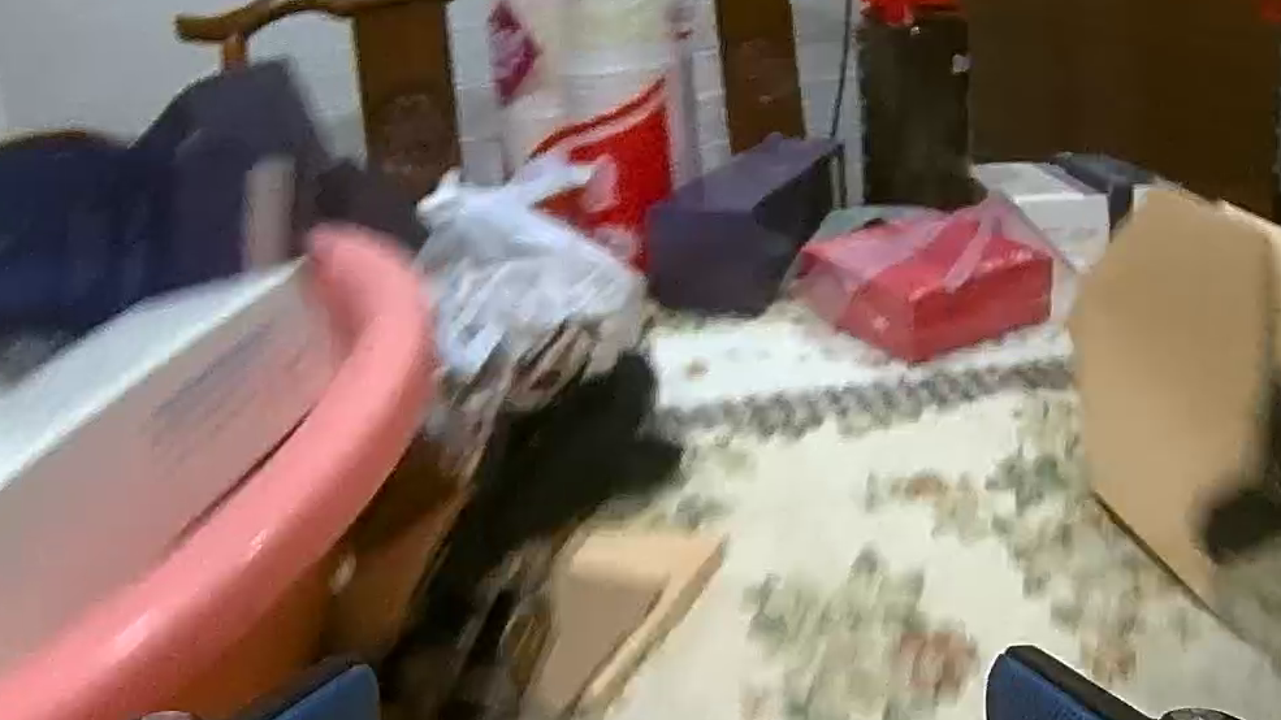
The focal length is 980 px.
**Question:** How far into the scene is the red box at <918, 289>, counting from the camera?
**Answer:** That's 40.5 cm.

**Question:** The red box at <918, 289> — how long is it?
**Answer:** I make the red box at <918, 289> about 11.4 cm.

